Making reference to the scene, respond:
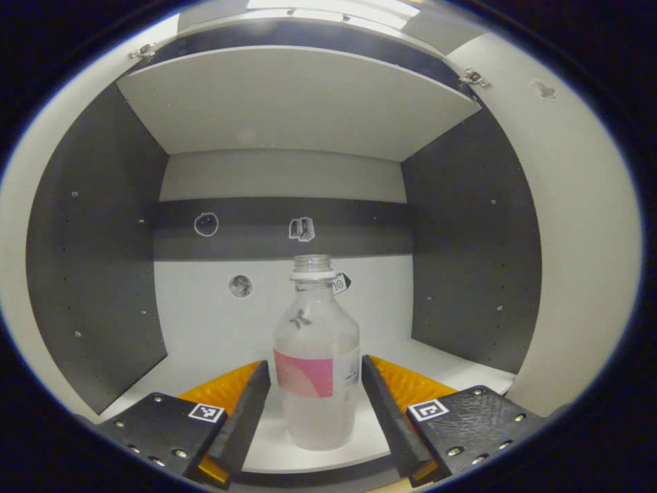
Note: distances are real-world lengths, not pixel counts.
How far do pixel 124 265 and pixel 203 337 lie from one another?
187 mm

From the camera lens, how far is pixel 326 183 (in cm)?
39.0

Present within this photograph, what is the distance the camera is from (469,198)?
0.935 ft

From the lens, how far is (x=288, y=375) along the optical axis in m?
0.126

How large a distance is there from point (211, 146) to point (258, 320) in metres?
0.361

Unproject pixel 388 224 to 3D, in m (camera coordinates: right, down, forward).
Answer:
(0.119, -0.048, 0.420)

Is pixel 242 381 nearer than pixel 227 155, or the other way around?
pixel 242 381

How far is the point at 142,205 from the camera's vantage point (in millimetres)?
238

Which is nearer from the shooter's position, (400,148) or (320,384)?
(320,384)

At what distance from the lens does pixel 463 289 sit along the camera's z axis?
0.980 feet

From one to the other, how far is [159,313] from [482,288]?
1.688ft

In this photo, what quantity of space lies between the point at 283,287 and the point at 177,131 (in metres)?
0.354

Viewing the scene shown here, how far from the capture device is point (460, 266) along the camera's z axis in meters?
0.309

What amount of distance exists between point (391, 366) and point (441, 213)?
0.315 m

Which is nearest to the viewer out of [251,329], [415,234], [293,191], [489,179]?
[489,179]

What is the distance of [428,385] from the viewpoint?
9.5 cm

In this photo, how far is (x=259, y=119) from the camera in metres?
0.275

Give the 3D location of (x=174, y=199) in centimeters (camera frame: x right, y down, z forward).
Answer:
(-26.2, -9.4, 30.1)

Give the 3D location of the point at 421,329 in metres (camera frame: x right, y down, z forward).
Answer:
(0.194, 0.188, 0.389)

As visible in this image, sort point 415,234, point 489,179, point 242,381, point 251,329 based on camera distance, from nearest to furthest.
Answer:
point 242,381, point 489,179, point 251,329, point 415,234

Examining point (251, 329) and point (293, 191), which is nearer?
point (251, 329)

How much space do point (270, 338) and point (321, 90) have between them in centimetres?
43.5

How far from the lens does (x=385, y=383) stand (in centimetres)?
10.7
